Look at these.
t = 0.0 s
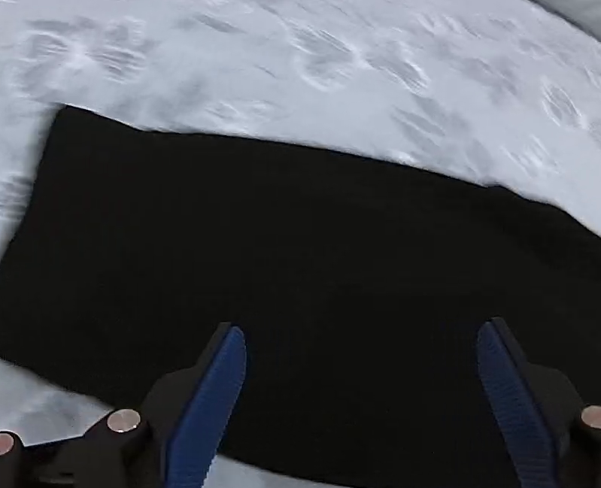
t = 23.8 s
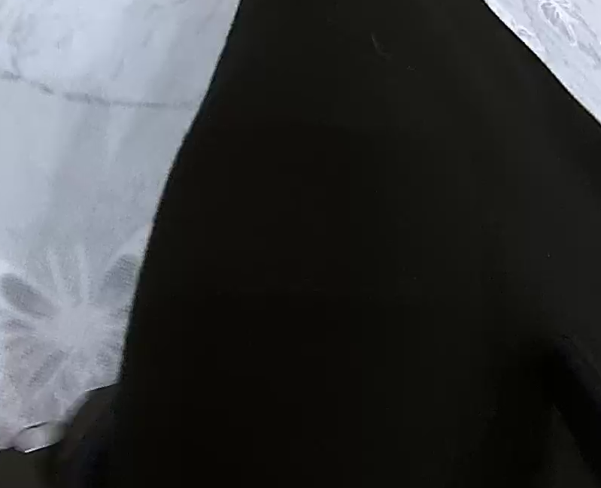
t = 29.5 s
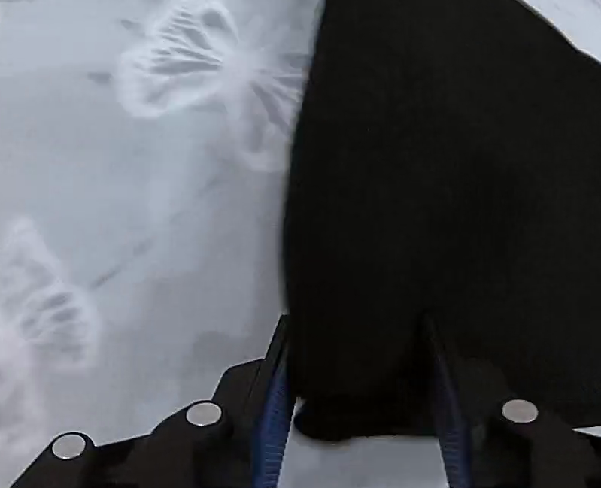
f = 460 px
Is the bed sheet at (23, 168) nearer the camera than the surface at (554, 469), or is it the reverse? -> The surface at (554, 469)
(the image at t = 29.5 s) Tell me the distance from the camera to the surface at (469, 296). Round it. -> 0.16 m
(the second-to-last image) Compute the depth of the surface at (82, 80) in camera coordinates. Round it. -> 0.13 m
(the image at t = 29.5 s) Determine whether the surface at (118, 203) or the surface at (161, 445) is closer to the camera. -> The surface at (161, 445)
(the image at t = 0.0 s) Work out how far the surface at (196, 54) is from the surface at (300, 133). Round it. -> 0.13 m
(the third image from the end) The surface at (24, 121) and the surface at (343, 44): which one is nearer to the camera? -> The surface at (24, 121)
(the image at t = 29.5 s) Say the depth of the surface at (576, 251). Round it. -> 0.18 m
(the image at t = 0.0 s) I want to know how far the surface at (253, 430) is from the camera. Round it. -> 0.22 m
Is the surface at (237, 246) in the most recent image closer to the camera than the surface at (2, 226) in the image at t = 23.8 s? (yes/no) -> No
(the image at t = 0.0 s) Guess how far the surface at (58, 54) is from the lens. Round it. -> 0.35 m
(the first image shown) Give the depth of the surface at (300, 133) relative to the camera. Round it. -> 0.36 m
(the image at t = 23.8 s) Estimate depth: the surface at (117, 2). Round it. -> 0.15 m
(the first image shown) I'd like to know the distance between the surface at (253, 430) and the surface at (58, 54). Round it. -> 0.35 m
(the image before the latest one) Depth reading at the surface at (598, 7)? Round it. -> 0.43 m
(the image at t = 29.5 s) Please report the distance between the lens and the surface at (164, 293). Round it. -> 0.16 m
